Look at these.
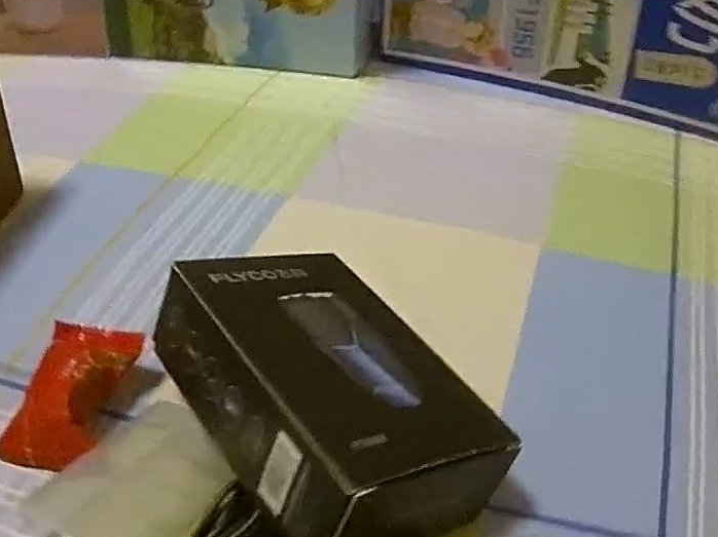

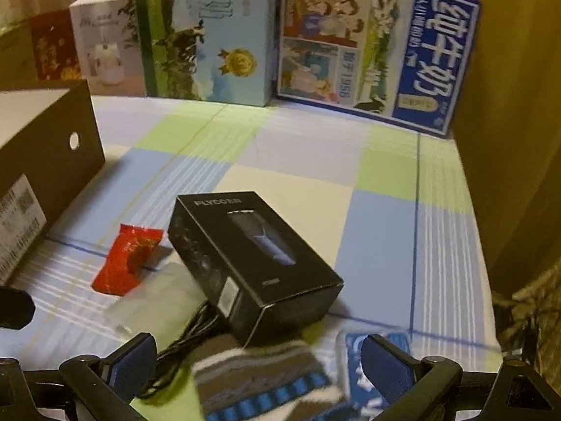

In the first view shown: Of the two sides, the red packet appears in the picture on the left.
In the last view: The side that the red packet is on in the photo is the left.
